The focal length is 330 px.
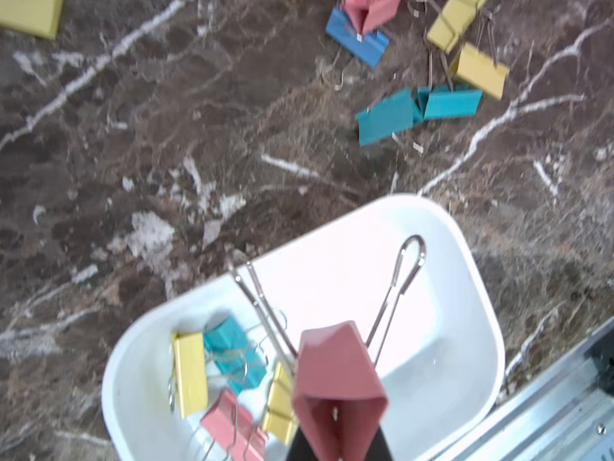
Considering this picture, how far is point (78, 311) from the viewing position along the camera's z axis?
0.256 m

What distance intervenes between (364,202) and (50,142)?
0.238 meters

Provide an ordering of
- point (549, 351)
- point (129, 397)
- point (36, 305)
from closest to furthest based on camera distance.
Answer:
point (129, 397) → point (36, 305) → point (549, 351)

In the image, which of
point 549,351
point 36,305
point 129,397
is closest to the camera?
point 129,397

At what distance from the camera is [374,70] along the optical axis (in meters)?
0.290

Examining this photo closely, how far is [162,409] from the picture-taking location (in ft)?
0.769

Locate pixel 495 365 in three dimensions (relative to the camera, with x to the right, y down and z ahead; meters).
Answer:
(0.135, 0.090, 0.222)

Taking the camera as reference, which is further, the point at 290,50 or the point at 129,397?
the point at 290,50

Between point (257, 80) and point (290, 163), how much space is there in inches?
2.67

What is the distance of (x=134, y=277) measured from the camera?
0.856 ft

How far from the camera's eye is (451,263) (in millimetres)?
239

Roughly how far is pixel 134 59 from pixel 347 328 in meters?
0.264

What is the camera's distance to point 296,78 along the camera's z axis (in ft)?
0.921

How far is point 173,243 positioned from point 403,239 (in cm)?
18.6

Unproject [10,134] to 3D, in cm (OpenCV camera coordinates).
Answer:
(-20.8, -6.4, 25.6)

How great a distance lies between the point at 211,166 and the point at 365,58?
15.4 centimetres

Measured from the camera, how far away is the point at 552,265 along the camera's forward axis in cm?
30.2

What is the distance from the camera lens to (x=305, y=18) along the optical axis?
0.930 ft

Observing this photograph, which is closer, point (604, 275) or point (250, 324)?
point (250, 324)

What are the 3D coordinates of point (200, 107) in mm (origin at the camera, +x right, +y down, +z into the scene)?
(-82, -91, 271)

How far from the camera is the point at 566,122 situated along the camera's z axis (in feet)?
1.015

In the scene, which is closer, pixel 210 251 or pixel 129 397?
pixel 129 397

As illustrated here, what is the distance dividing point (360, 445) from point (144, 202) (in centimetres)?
24.2
